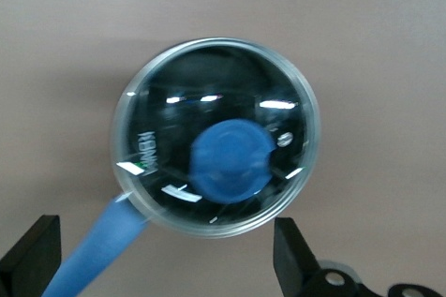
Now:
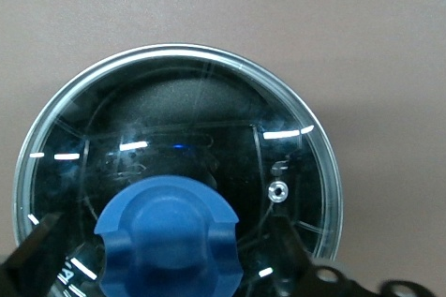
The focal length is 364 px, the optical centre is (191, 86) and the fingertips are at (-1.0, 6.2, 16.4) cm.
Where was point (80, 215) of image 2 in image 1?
[160, 135]
